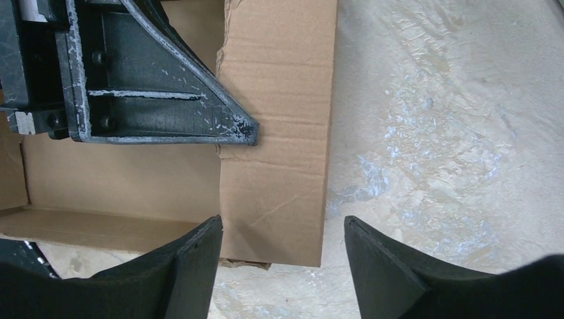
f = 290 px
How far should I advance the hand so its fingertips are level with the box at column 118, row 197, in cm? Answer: 6.7 centimetres
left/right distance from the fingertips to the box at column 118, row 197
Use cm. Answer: 14.5 centimetres to the left
